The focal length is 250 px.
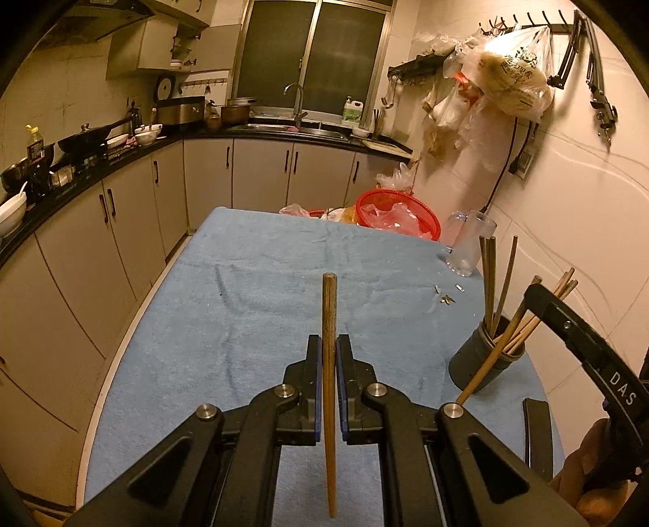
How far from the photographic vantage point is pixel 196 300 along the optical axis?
34.3cm

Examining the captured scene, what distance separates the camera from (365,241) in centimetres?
56.4

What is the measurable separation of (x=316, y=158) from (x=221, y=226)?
1052 millimetres

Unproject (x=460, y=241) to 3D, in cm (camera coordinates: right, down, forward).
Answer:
(32.3, -8.8, 52.4)

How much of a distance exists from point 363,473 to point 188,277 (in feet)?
1.246

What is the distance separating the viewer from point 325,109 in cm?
166.9

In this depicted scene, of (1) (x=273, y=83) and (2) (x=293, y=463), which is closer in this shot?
(2) (x=293, y=463)

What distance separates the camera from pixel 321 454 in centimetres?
21.6

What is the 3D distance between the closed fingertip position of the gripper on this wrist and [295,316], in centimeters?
23.5

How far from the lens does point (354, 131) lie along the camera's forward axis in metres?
1.560

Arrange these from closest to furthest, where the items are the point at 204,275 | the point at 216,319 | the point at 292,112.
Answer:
the point at 216,319, the point at 204,275, the point at 292,112

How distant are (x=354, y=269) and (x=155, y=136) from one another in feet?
4.244

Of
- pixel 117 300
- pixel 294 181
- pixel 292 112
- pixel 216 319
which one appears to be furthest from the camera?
pixel 292 112

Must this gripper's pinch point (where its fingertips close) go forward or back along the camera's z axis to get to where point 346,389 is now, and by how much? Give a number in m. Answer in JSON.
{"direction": "back", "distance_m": 0.051}

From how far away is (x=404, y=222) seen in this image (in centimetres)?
79.3

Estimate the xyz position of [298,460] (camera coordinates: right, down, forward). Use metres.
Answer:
(-0.026, 0.188, 0.205)

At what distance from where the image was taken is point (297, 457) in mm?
208

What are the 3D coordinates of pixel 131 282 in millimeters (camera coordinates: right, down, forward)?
(-975, 21, 983)

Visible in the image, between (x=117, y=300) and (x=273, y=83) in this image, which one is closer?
(x=117, y=300)

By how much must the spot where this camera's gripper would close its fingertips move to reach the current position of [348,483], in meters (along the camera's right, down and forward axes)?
(0.026, 0.177, 0.061)

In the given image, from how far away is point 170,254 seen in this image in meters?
1.437

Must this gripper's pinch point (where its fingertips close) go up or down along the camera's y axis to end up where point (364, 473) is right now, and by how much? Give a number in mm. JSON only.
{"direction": "down", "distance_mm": 174}

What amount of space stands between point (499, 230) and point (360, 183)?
98.8cm

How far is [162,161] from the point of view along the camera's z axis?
1047 mm

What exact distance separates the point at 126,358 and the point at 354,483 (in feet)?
1.026

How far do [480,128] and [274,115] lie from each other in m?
1.651
